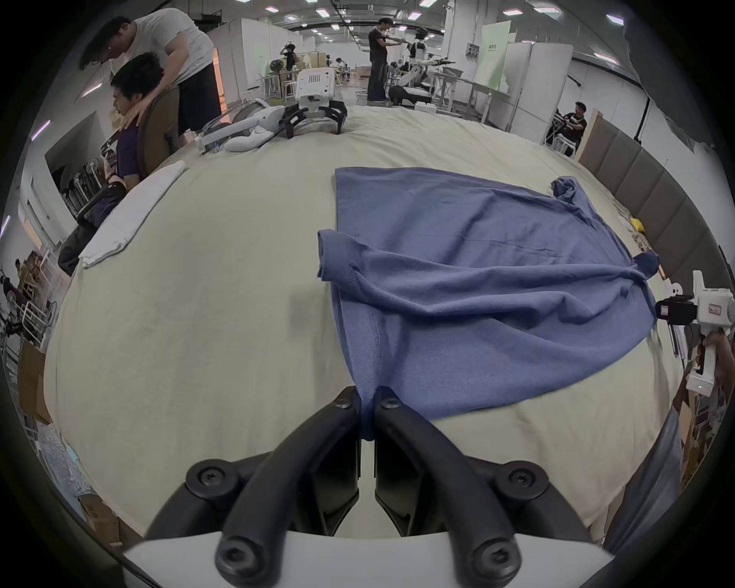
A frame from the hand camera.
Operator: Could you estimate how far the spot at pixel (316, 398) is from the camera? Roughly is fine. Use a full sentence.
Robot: The spot at pixel (316, 398) sits 14 centimeters from the camera.
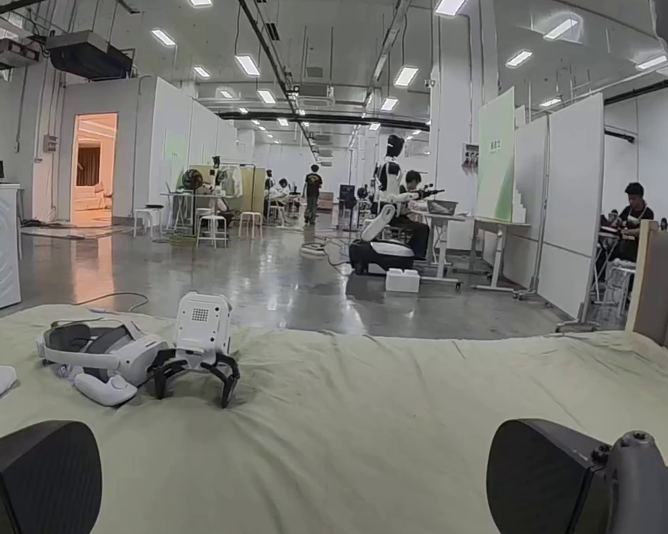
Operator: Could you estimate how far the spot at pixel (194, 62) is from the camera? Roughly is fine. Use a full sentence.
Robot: The spot at pixel (194, 62) sits 648 centimeters from the camera.
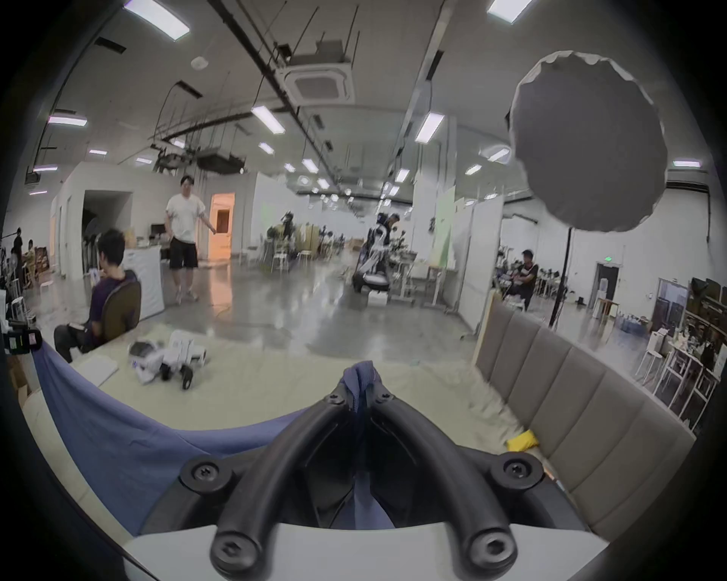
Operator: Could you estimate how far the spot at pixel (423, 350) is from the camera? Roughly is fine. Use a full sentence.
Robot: The spot at pixel (423, 350) sits 211 centimeters from the camera.
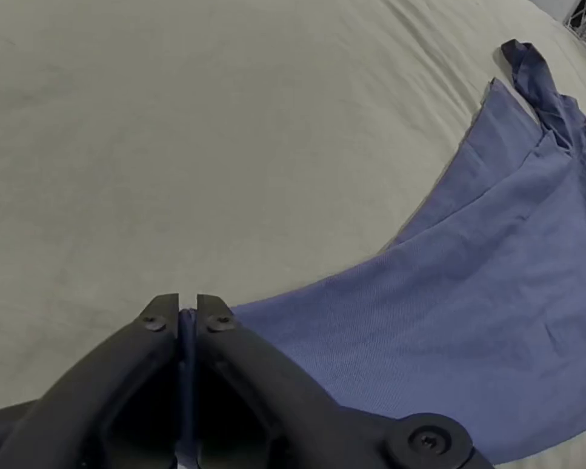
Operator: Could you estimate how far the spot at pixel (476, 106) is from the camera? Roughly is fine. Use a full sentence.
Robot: The spot at pixel (476, 106) sits 33 centimeters from the camera.
